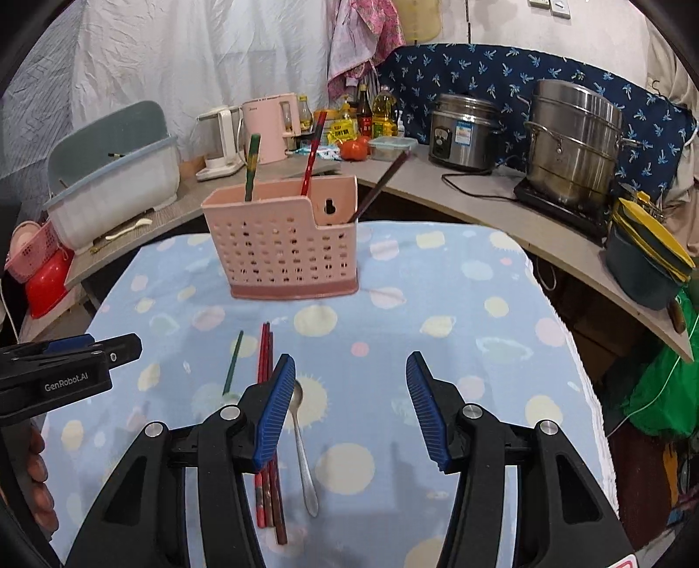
**Question:** How far is it from the surface at column 305, row 261 over to the surface at column 378, row 472? Reply in plain English.
**Answer:** It's about 9.7 inches.

**Question:** Give me the range from the camera to the surface at column 378, row 472. Reply in plain English.
**Answer:** Around 7.7 inches.

**Question:** Work out how far the surface at column 281, row 330 is from the camera's viewpoint. Reply in plain English.
**Answer:** 12.7 inches.

**Question:** Distance of the surface at column 482, row 445 from the lens? Reply in plain English.
**Answer:** Looks like 2.3 inches.

**Question:** What's the z-distance of the surface at column 360, row 490 from the camera? Reply in plain English.
**Answer:** Depth: 7.2 inches.

**Question:** In this image, which is closer: the surface at column 164, row 135 or the surface at column 408, row 501? Reply in plain English.
**Answer:** The closer one is the surface at column 408, row 501.

